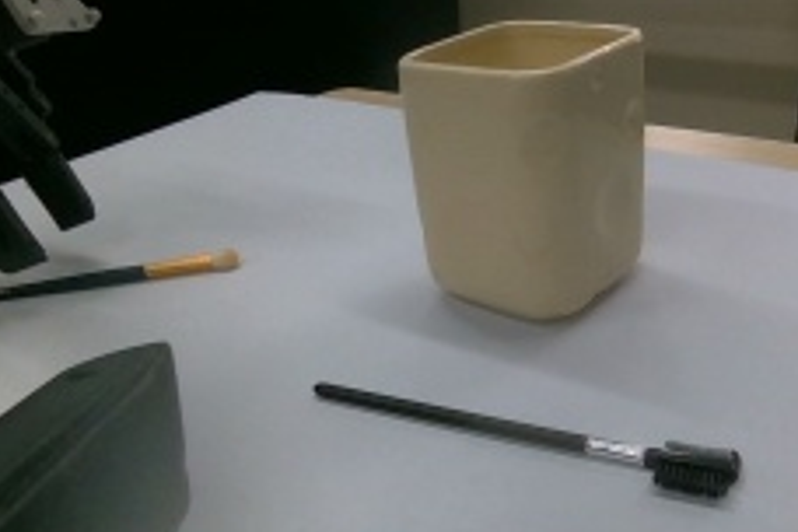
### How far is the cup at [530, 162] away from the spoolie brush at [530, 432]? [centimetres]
10.0 centimetres

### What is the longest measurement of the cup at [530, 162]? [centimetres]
13.6 centimetres

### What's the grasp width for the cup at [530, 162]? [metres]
0.097 metres

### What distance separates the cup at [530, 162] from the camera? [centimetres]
28.6 centimetres

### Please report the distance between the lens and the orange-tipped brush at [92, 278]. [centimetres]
40.9 centimetres

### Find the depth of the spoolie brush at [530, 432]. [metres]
0.268 metres

